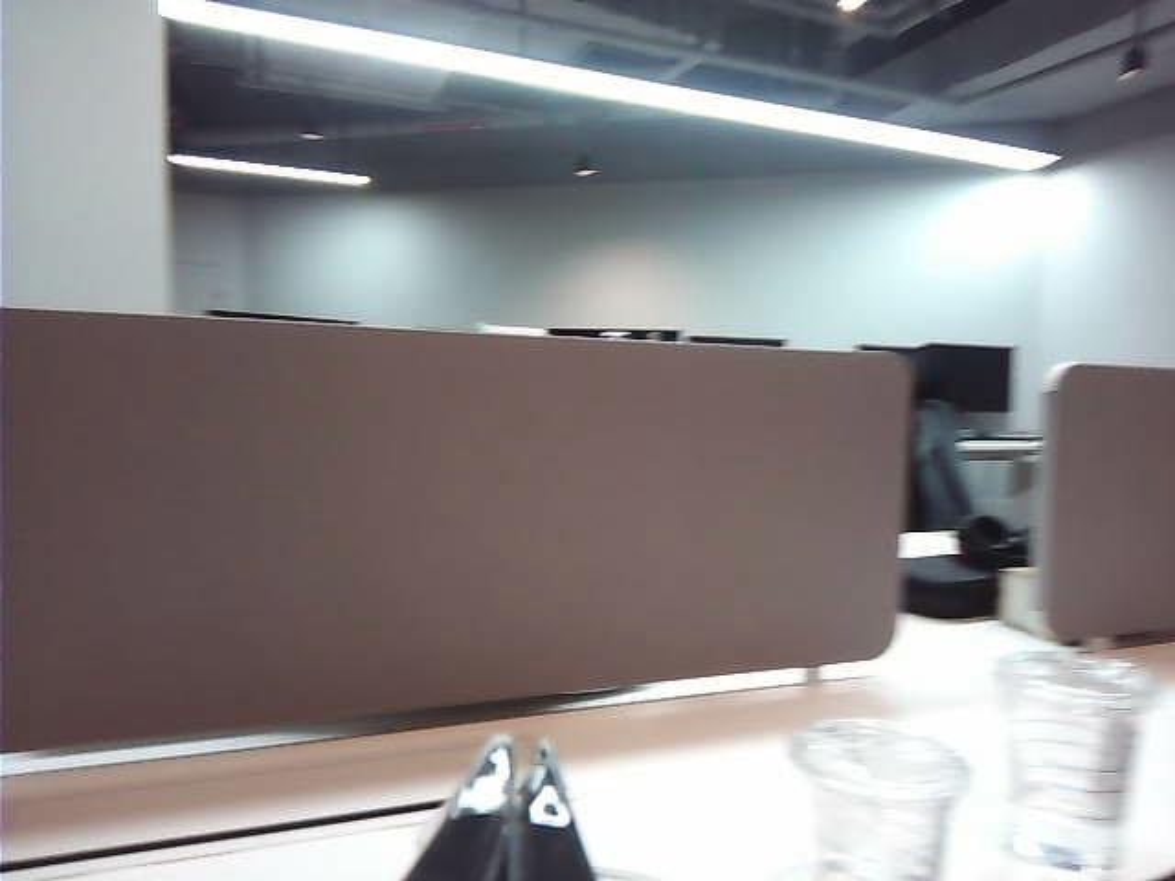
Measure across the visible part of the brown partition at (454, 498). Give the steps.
Physical size ~ 32.3 cm
Edge pixels: (454, 333), (454, 703)
Size in pixels = 703 - 333 = 370 px
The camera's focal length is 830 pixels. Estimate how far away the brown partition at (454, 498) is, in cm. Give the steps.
Depth = focal length * physical size / size in pixels = 830 * 32.3 / 370 = 72.5 cm
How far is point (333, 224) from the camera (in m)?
5.273
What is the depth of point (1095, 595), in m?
1.009
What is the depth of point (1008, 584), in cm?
112.4
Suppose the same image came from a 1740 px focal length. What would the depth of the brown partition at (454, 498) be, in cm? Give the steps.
Depth = focal length * physical size / size in pixels = 1740 * 32.3 / 370 = 151.9 cm
